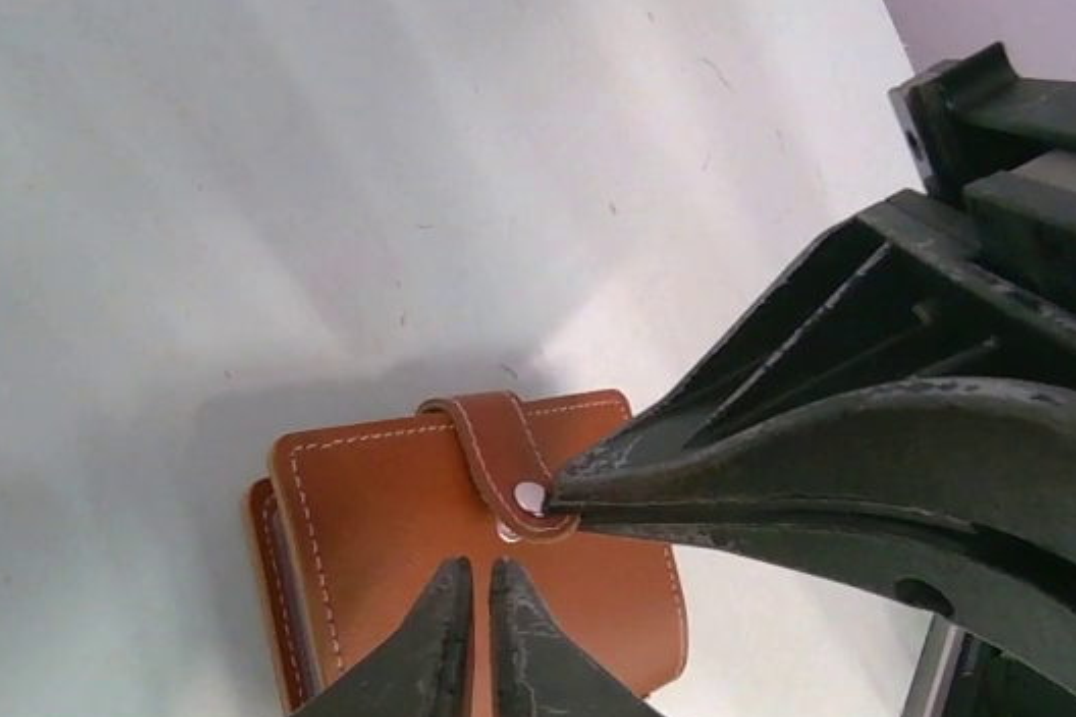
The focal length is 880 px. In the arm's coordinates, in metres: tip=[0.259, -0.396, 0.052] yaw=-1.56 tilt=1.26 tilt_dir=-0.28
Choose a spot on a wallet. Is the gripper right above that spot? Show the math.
Wallet: at (386, 498)
Where the gripper would land: (480, 575)
Error right in the picture ≈ -0.005 m
Error up in the picture ≈ 0.017 m
Picture right, in the arm's axes = (cos(yaw), sin(yaw)) = (cos(-1.56), sin(-1.56)) = (0.011, -1.000)
Picture up, in the arm's axes = (-sin(yaw), cos(yaw)) = (1.000, 0.011)
Move = error right · picture right + error up · picture up = -0.005 · (0.011, -1.000) + 0.017 · (1.000, 0.011) = (0.017, 0.005) m
New position = tip + move = (0.259, -0.396) + (0.017, 0.005) = (0.276, -0.391) m
Distance to move = √(0.017² + 0.005²) = 0.018 m
Lined up (within 0.02 m)? 0.018 < 0.02, so yes
